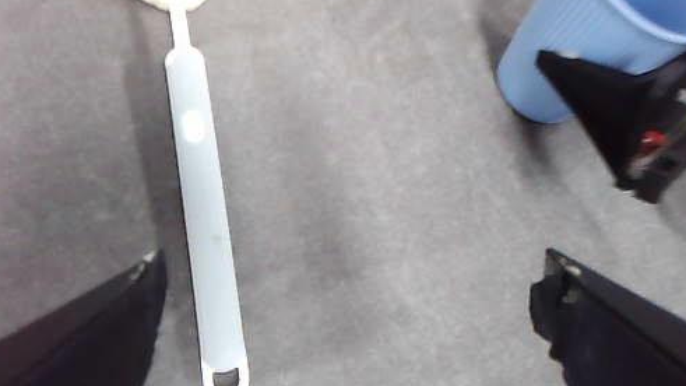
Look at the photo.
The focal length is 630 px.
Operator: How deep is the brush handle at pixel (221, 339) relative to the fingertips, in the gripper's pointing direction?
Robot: 11.3 cm
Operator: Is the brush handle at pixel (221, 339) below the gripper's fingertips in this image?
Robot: Yes
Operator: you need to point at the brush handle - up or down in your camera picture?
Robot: Down
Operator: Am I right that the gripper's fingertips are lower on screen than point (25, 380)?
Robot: No
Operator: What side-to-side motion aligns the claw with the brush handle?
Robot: Left: 5.7 cm
